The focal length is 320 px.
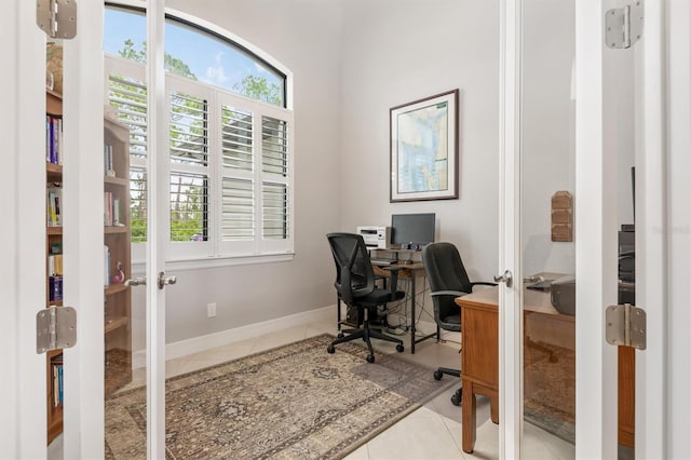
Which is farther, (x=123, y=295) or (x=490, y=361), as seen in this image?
(x=490, y=361)

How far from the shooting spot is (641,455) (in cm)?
69

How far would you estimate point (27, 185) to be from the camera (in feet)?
2.14

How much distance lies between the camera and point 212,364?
2.65 meters

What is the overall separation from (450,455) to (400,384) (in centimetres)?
72

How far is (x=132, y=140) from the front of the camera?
3.52 feet

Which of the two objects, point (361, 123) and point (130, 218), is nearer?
point (130, 218)

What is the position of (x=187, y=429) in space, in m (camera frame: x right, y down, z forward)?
(-0.89, 1.12, 1.81)

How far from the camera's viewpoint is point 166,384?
2311mm

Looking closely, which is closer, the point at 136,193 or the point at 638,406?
the point at 638,406

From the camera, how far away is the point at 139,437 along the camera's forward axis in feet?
3.65

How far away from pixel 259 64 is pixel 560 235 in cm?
355

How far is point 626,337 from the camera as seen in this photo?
716 mm

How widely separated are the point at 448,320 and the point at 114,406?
196 cm

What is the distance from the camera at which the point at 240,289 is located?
10.6 ft

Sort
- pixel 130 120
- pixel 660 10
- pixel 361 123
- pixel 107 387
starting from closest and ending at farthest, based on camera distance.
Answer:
pixel 660 10
pixel 107 387
pixel 130 120
pixel 361 123

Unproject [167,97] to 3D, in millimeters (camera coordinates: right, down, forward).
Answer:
(-1501, -1118, 2723)

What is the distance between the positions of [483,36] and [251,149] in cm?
247

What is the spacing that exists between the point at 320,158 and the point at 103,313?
3393 mm

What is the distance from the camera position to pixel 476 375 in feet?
5.14

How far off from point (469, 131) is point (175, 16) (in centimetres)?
285

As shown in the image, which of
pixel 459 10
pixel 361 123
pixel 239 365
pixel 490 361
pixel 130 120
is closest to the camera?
pixel 130 120

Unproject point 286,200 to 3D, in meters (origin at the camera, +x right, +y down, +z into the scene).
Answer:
(-0.67, -0.34, 3.67)
